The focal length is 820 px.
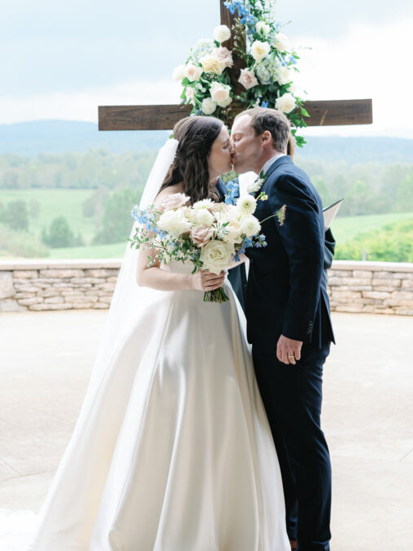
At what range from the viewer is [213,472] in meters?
2.96

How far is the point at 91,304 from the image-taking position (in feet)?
32.6

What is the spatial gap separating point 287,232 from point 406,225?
26.5 meters

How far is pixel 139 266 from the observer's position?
3.14 m

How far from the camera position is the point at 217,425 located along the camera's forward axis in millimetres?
2989

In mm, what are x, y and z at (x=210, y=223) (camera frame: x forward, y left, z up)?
(2837, -14, 182)

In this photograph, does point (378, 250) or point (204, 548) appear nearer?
point (204, 548)

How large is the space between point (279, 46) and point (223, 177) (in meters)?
1.51

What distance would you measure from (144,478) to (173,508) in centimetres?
15

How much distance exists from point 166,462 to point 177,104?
2.65 metres

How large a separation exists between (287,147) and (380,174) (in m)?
28.1

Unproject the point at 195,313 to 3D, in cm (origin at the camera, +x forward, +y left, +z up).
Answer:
(308, 4, -14)

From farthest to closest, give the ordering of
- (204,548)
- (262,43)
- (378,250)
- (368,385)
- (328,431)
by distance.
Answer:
(378,250) → (368,385) → (328,431) → (262,43) → (204,548)

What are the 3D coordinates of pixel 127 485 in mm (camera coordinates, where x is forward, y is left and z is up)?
(2937, 282, -743)

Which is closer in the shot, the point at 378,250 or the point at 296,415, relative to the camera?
the point at 296,415

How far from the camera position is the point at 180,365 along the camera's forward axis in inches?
118

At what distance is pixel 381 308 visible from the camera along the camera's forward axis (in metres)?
9.82

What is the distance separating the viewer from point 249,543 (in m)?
2.96

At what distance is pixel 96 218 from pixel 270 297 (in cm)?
2891

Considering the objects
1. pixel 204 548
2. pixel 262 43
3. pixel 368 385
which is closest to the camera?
pixel 204 548

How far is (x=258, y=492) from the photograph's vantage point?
3033 mm

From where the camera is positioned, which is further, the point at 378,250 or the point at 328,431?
the point at 378,250

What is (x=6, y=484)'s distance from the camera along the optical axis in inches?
165
